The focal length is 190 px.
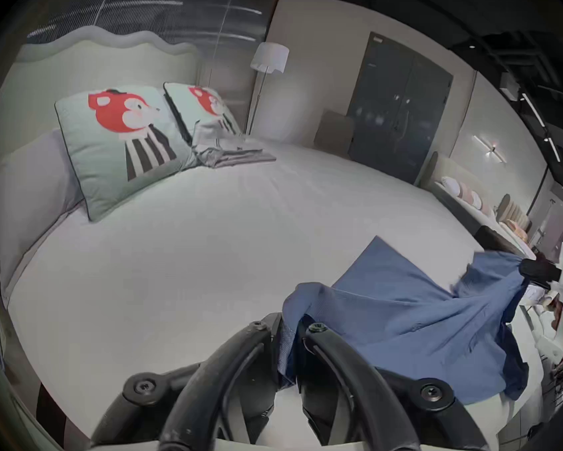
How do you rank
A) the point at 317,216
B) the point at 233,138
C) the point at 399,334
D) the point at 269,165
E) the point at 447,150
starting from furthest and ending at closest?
the point at 447,150, the point at 233,138, the point at 269,165, the point at 317,216, the point at 399,334

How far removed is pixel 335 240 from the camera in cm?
39.8

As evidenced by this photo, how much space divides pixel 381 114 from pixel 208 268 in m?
2.936

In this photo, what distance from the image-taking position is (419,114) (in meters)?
1.980

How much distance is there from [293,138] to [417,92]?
6.722ft

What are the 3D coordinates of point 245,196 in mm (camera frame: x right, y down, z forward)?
(-93, -75, 478)

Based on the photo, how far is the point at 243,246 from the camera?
331 millimetres

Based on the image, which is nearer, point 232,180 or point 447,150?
point 232,180

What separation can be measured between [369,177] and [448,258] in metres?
0.630

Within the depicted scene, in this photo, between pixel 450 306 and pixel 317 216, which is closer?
pixel 450 306

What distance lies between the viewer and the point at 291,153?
952mm

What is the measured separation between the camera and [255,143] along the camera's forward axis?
40.16 inches

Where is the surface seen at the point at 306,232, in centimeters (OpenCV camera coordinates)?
(5.4, 1.4, 40.1)

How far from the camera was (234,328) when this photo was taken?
20.8cm

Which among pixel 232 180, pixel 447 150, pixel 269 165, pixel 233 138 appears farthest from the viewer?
pixel 447 150

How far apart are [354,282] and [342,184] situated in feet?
1.655

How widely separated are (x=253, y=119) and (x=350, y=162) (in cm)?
194.8

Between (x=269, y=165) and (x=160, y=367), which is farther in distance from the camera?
(x=269, y=165)

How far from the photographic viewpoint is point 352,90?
206.0 centimetres

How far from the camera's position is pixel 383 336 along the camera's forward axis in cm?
20.5

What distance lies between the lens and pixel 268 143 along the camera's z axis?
1.080 m

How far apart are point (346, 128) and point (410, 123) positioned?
134.9cm

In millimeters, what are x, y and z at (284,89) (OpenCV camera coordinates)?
(8, -1893, 2193)
